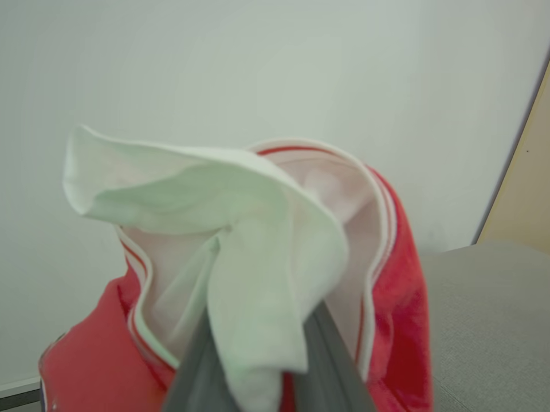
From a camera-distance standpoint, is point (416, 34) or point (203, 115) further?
point (416, 34)

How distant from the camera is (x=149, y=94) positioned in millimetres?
508

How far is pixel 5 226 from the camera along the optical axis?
1.436ft

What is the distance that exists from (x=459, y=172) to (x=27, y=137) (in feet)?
4.808

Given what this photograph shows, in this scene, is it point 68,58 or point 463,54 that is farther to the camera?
point 463,54

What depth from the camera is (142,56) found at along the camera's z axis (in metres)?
0.484

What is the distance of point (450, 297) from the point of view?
60.4 centimetres

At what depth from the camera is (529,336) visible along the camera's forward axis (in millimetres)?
510

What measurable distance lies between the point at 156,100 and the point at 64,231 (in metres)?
0.302

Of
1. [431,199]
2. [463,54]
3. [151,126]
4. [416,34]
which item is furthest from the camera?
[431,199]

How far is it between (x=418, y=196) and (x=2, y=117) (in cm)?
123.6

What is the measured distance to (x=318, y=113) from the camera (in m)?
0.736

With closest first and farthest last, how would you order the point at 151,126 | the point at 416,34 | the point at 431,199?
the point at 151,126 < the point at 416,34 < the point at 431,199

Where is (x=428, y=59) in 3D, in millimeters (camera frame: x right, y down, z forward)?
(473, -455, 892)

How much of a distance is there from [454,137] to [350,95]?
1.998 feet

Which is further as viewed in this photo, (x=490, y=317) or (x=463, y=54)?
(x=463, y=54)

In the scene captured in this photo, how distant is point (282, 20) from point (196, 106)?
26.3 cm

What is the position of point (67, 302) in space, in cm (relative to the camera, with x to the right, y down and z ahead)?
(-42.7, 20.0, 53.1)

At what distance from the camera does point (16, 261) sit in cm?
46.1

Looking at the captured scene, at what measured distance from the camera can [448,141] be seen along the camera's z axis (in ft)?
3.659

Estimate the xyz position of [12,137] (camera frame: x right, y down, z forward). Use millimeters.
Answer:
(-422, -112, 413)

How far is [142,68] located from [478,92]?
1223mm

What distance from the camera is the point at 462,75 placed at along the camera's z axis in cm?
102.2
